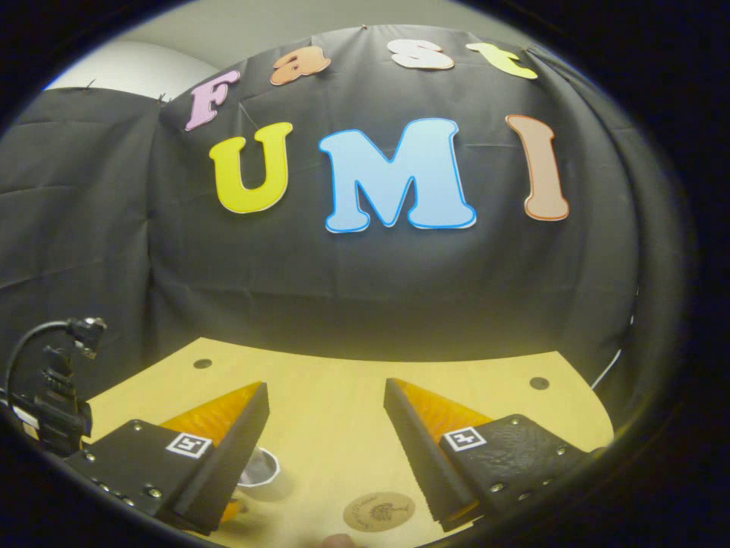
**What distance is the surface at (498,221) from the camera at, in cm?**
~49.5 cm

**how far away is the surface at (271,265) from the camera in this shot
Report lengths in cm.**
~67.6 cm

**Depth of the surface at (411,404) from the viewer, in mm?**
~116 mm

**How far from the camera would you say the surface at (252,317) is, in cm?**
~71.9 cm

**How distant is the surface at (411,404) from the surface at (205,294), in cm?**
~87.2 cm

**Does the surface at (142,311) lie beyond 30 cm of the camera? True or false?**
True

